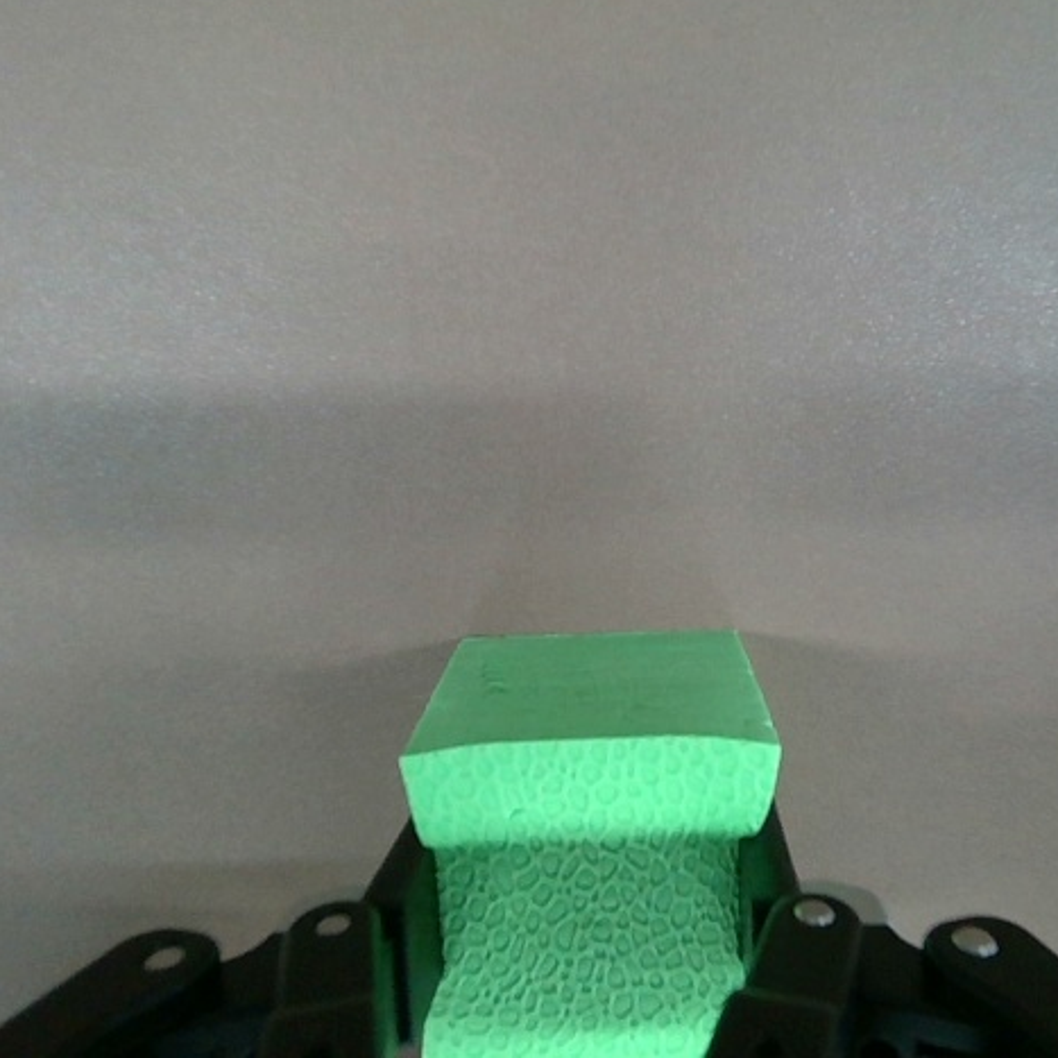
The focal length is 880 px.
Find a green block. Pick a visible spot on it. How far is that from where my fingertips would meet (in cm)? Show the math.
Where the fingertips would meet: at (595, 837), depth ≈ 16.4 cm
Green block: at (590, 773), depth ≈ 13.3 cm
Ahead = object depth - fingertip depth = 13.3 - 16.4 = -3.1 cm
Right of the fingertips ≈ 0.1 cm
Down from the fingertips ≈ -2.1 cm
Straight-line distance = √(ahead² + right² + down²) = √((-3.1)² + 0.1² + (-2.1)²) = 3.7 cm
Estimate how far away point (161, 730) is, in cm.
19.5
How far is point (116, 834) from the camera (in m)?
0.20
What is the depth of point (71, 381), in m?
0.18
